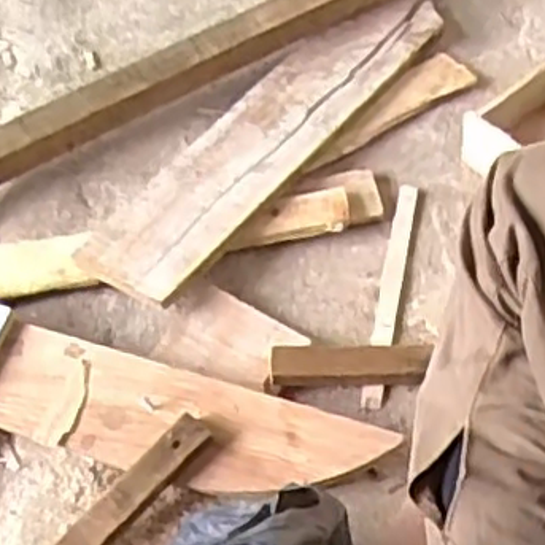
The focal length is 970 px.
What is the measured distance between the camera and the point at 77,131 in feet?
3.528

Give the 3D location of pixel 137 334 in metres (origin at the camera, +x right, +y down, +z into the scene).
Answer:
(-0.131, 0.061, 0.939)

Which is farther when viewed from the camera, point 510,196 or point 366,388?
point 366,388

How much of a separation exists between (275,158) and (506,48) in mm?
336

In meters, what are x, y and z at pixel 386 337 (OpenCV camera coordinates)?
(0.108, 0.062, 0.913)

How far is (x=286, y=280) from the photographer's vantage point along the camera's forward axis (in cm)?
96.6

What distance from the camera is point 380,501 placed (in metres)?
0.815

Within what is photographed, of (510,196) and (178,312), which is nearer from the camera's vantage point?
(510,196)

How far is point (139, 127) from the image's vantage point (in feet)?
3.631

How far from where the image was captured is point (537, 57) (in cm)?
112.5

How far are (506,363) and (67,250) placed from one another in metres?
0.533

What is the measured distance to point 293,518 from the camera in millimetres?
621

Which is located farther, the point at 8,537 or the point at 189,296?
the point at 189,296

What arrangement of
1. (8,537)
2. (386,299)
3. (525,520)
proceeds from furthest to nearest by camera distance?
1. (386,299)
2. (8,537)
3. (525,520)

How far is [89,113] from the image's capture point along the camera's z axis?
1.065m

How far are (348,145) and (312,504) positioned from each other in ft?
1.617

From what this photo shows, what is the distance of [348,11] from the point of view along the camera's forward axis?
3.777 ft

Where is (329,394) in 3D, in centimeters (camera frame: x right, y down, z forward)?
(5.2, 11.1, 87.2)

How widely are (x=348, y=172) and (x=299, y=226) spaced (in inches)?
4.01

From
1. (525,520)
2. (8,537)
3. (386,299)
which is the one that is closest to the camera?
(525,520)

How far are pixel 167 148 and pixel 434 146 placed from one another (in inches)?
11.83

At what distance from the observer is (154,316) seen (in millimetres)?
938

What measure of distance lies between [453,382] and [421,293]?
328mm
